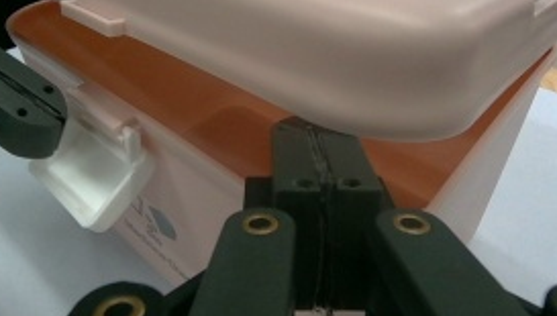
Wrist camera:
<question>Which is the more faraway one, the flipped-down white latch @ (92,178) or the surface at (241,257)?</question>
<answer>The flipped-down white latch @ (92,178)</answer>
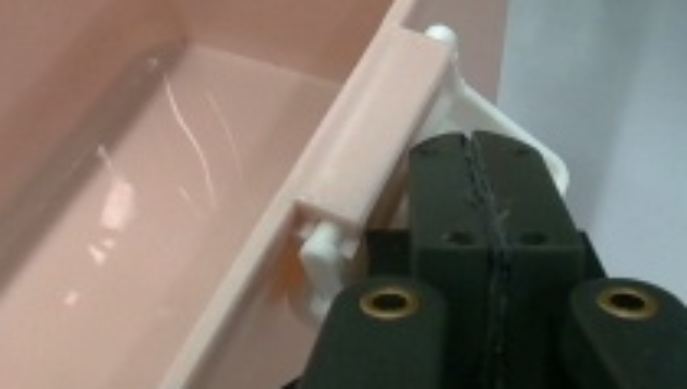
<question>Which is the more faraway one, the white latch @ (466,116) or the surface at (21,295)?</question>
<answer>The surface at (21,295)</answer>
